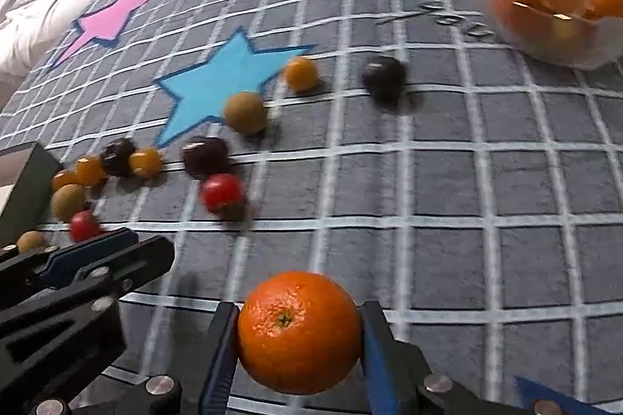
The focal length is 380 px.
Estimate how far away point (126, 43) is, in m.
0.357
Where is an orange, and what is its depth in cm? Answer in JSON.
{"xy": [297, 321], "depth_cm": 10.0}
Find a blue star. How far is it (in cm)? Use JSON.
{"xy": [201, 88], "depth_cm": 26.2}
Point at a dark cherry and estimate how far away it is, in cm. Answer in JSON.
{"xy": [205, 155], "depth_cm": 19.9}
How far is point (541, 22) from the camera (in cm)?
15.2
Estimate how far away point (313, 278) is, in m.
0.111
